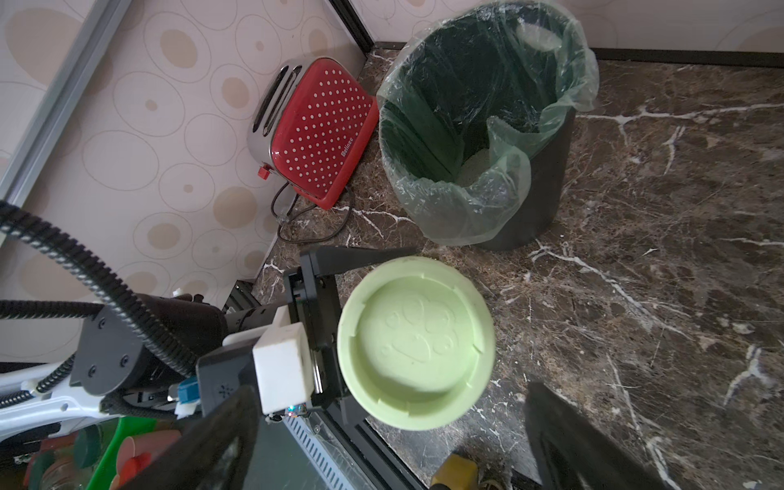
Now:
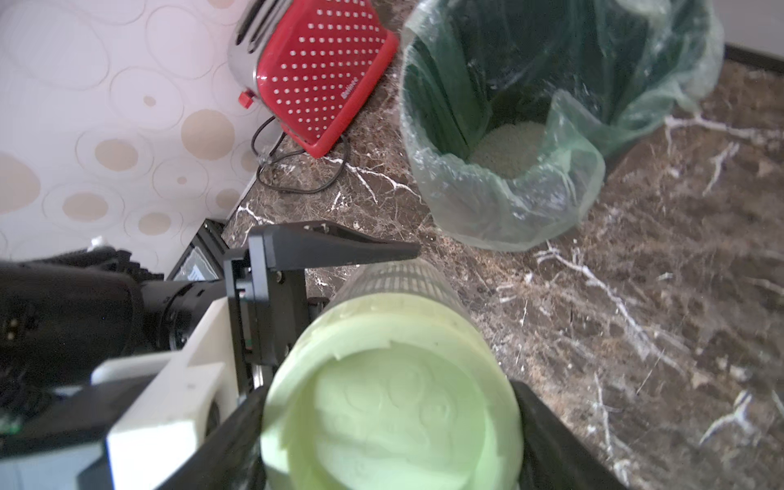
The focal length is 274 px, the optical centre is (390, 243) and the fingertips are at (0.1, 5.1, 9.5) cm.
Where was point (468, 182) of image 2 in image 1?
[437, 195]
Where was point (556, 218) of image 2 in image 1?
[504, 206]
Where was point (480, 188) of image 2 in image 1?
[447, 197]
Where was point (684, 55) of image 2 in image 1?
[575, 75]
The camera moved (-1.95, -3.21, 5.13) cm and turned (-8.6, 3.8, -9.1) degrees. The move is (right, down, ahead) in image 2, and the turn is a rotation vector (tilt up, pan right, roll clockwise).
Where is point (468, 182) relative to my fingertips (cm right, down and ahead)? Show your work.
Same point in image 1: (437, 195)
Lens distortion: small
Corrected for the turn = (437, 195) rotated by (8.6, -3.8, 9.1) degrees = (430, 159)
Disparity in x = 430 - 468 = -38 px
Pixels from centre = 430 - 390 = 40 px
Depth = (focal length · move right - pixels from centre · move ahead) / disparity = (274 · (-1.95) - 40 · 5.13) / (-38) = (-534.3 - 205.2) / (-38) = -739.5 / (-38) = 19.5 cm
Right of the camera ≈ 5.5 cm
Down from the camera ≈ -4.0 cm
From the fingertips = (right, down, depth) - fingertips = (5.5, -4.0, 19.5) - (0.1, 5.1, 9.5) = (5.4, -9.1, 10.0) cm
Between the fingers? no
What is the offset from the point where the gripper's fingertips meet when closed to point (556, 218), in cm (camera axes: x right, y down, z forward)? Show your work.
Same point in image 1: (504, 206)
Lens distortion: small
Corrected for the turn = (504, 206) rotated by (8.6, -3.8, 9.1) degrees = (494, 182)
Disparity in x = 494 - 556 = -62 px
Pixels from centre = 494 - 390 = 104 px
Depth = (focal length · move right - pixels from centre · move ahead) / disparity = (274 · (-1.95) - 104 · 5.13) / (-62) = (-534.3 - 533.52) / (-62) = -1067.82 / (-62) = 17.2 cm
Right of the camera = (x - centre x) · depth / focal length = (556 - 390) · 17.2 / 274 = 10.4 cm
Down from the camera = (y - centre y) · depth / focal length = (218 - 243) · 17.2 / 274 = -1.6 cm
From the fingertips = (right, down, depth) - fingertips = (10.4, -1.6, 17.2) - (0.1, 5.1, 9.5) = (10.3, -6.7, 7.7) cm
Between the fingers? no
